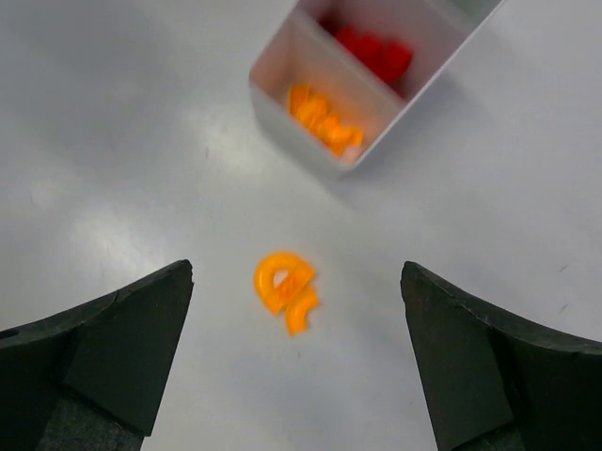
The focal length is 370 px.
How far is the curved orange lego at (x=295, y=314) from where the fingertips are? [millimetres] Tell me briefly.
The curved orange lego at (x=295, y=314) is 164 millimetres away.
